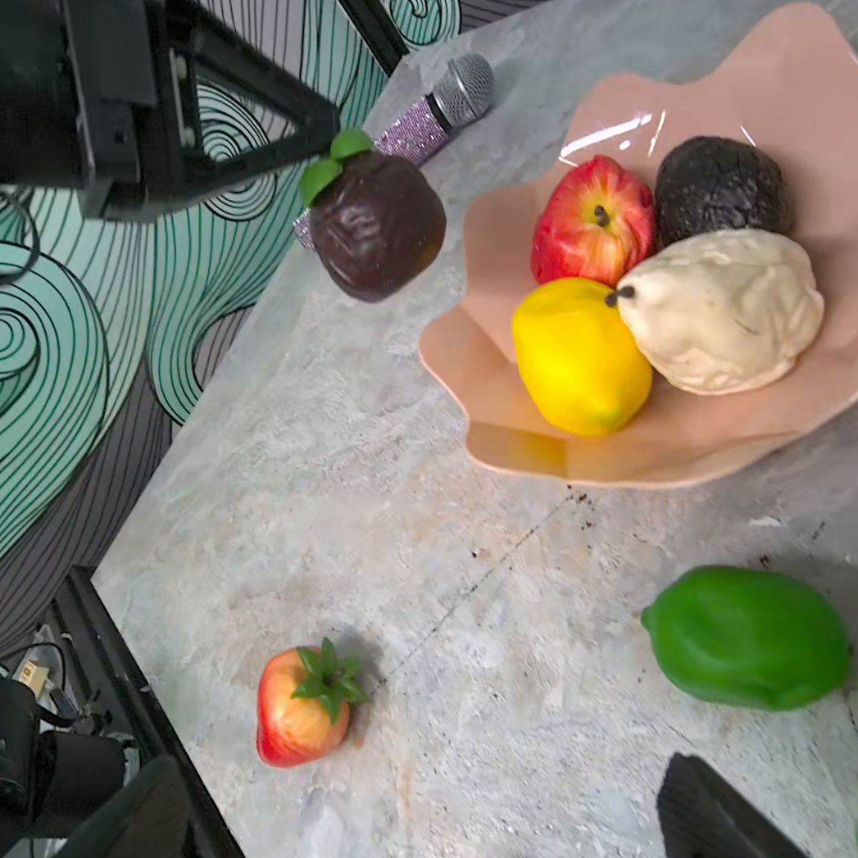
Prompt: Quick one, camera's view: which side of the strawberry at <301, 706> is closer to the gripper, right or left?
Response: right

Prompt: Treating the image as a 2D array with row 0 at the bottom, is the dark purple fruit at <378, 227> in a higher-numbered row than the strawberry at <301, 706>?
Response: yes

Prompt: Would a leftward sideways sweep of the gripper, in the camera's view, be the direction that could clip the strawberry at <301, 706>?
Response: yes

